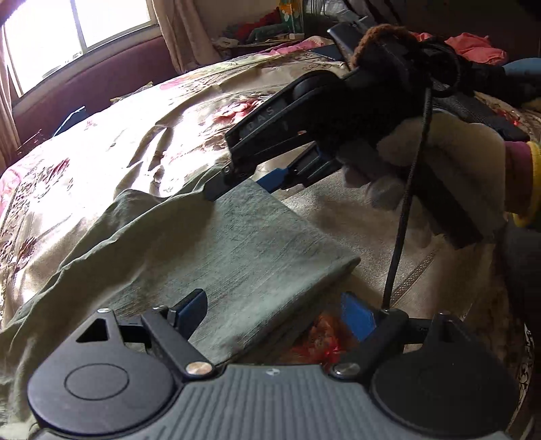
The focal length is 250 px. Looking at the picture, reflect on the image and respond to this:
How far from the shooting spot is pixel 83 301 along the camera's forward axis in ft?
0.58

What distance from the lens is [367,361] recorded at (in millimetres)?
62

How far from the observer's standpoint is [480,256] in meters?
0.17

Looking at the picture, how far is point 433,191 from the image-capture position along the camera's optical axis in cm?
12.5

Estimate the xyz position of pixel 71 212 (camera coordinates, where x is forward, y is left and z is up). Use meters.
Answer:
(0.294, 0.305, 0.036)

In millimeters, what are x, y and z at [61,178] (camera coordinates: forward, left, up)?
(397, 459, 124)

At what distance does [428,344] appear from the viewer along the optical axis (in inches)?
2.54

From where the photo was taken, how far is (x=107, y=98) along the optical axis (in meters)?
1.38

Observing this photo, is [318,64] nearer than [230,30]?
Yes

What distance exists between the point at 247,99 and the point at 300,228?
0.40m

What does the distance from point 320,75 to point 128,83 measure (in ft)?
6.63

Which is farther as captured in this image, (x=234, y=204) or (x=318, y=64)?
(x=318, y=64)

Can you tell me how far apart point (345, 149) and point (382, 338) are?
0.393 feet

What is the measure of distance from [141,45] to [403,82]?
2.10 metres

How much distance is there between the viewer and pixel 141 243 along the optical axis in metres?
0.20

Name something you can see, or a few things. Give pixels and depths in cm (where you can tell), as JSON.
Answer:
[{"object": "pink cloth", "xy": [473, 47]}, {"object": "dark maroon ledge", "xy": [112, 78], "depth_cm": 133.3}, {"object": "bed", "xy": [142, 142], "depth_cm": 41.6}, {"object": "bright window", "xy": [78, 30]}]

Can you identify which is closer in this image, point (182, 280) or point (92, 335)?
point (92, 335)

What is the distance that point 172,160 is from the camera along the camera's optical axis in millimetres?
354
